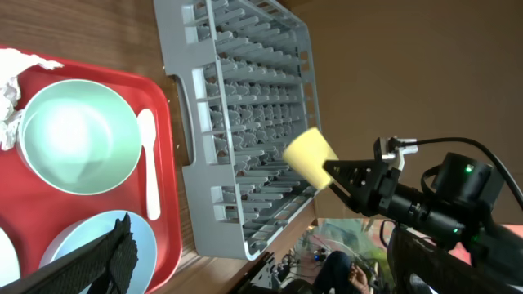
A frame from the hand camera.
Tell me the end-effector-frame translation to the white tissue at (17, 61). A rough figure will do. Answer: The TCP reaches the white tissue at (17, 61) after a tool-frame translation of 0.22m left, 0.04m up and 0.17m forward.
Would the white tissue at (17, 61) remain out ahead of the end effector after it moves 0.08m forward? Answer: Yes
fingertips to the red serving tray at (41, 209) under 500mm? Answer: Yes
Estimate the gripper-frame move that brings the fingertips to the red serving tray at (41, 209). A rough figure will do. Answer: It's 0.23m left, 0.10m down and 0.14m forward in the gripper's frame.
